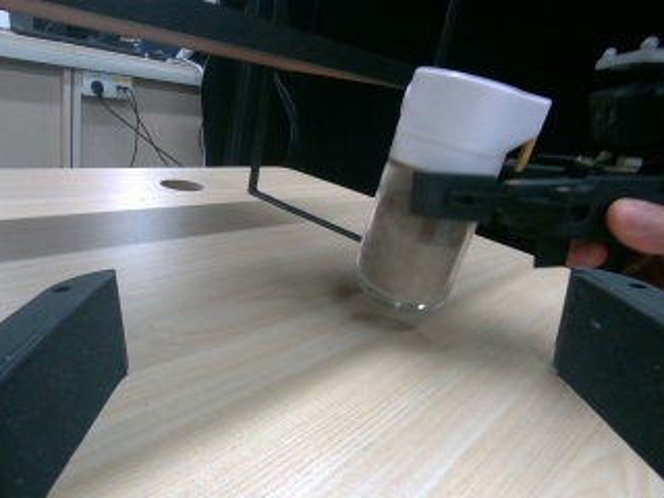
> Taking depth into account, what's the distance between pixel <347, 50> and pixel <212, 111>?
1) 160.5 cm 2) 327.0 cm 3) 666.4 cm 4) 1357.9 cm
1
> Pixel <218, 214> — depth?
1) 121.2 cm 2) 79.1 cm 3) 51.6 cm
3
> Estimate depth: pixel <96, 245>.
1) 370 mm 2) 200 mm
1
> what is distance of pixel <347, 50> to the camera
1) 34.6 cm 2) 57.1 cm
1
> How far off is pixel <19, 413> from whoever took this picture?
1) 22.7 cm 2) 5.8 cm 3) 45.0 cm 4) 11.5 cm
2
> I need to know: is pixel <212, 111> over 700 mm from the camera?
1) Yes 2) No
1
